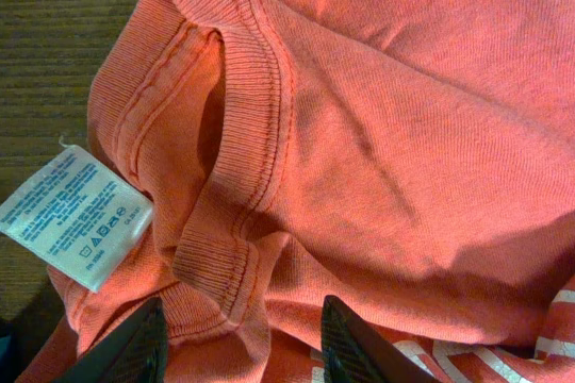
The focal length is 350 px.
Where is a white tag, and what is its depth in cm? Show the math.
Position in the image: (76, 214)
Edge pixels: (28, 181), (125, 255)
Size in pixels = sqrt((125 - 28)^2 + (255 - 181)^2) = 122 px
Real size ≈ 3.8 cm
Depth = focal length * real size / size in pixels = 350 * 3.8 / 122 = 10.9 cm
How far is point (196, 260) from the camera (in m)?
0.102
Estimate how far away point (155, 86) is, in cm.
10.6
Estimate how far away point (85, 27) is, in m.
0.116
